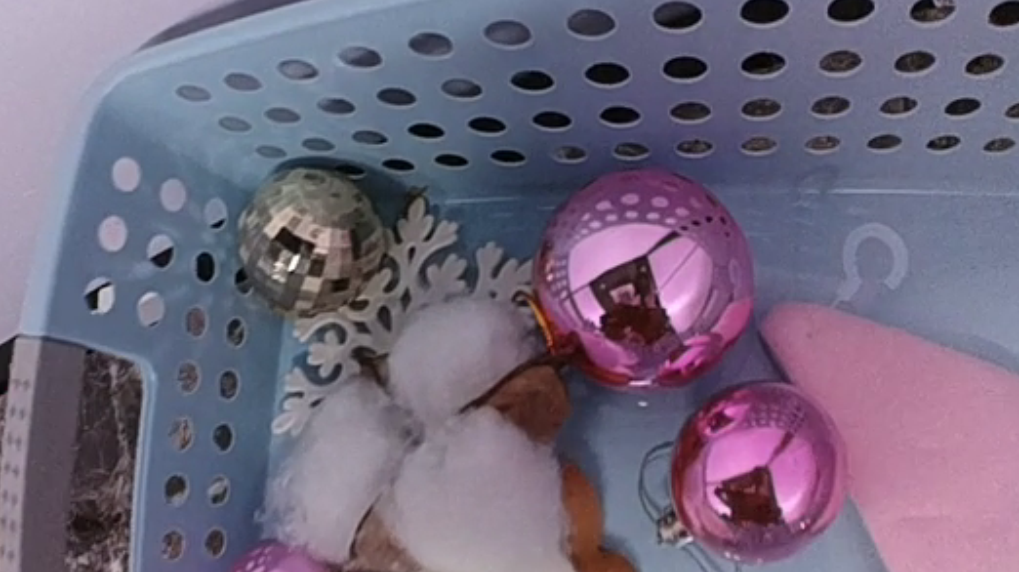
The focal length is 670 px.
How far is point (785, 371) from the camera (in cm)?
13.7
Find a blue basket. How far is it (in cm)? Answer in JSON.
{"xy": [879, 92], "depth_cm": 10.8}
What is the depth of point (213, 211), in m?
0.170
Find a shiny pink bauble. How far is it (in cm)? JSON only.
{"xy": [645, 274], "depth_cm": 12.3}
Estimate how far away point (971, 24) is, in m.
0.083
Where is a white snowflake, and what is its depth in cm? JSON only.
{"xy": [422, 272], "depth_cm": 17.7}
